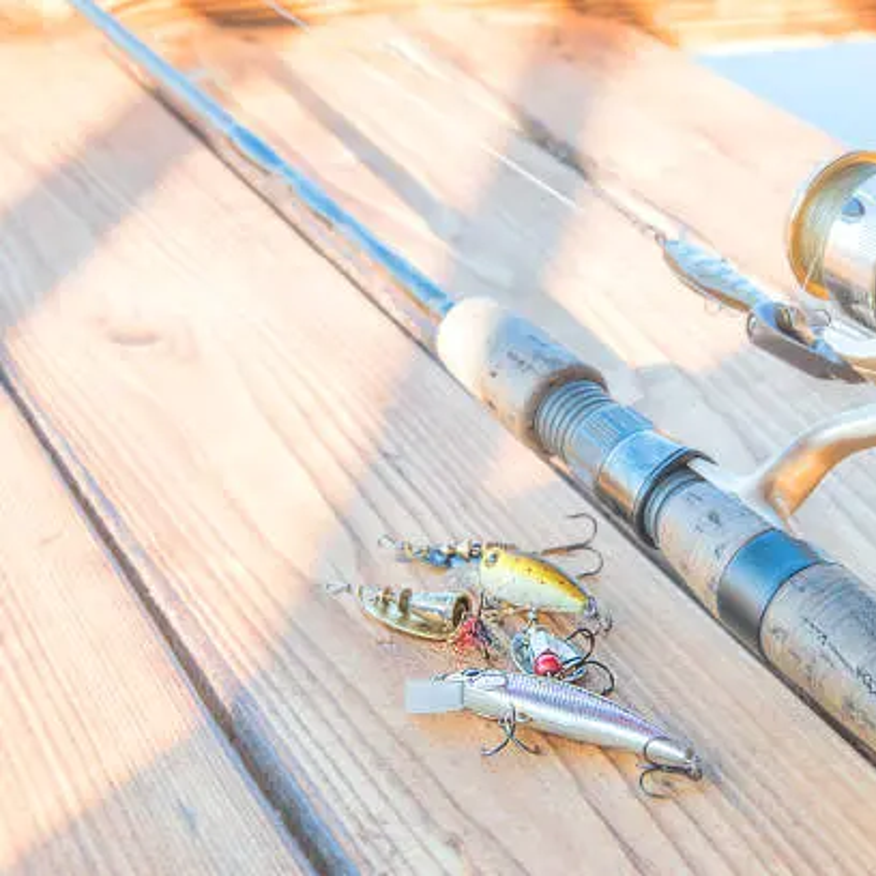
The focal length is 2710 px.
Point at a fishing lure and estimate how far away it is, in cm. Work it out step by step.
Pixel: (555, 718)
Endpoints: (409, 681), (701, 761)
Apparent span = √((701 − 409)² + (761 − 681)²) = 303 px
True span ≈ 7.4 cm
Distance = focal length × true span / apparent span = 2710 × 7.4 / 303 = 66.2 cm
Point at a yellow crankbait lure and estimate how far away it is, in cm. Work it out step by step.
Pixel: (514, 572)
Endpoints: (383, 542), (595, 602)
Apparent span = √((595 − 383)² + (602 − 542)²) = 220 px
True span ≈ 5.7 cm
Distance = focal length × true span / apparent span = 2710 × 5.7 / 220 = 70.2 cm
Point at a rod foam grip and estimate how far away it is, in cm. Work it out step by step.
Pixel: (507, 363)
Endpoints: (445, 318), (604, 385)
Apparent span = √((604 − 445)² + (385 − 318)²) = 173 px
True span ≈ 4.8 cm
Distance = focal length × true span / apparent span = 2710 × 4.8 / 173 = 75.2 cm
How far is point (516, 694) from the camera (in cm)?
66.0
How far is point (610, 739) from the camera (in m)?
0.657
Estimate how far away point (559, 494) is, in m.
0.766
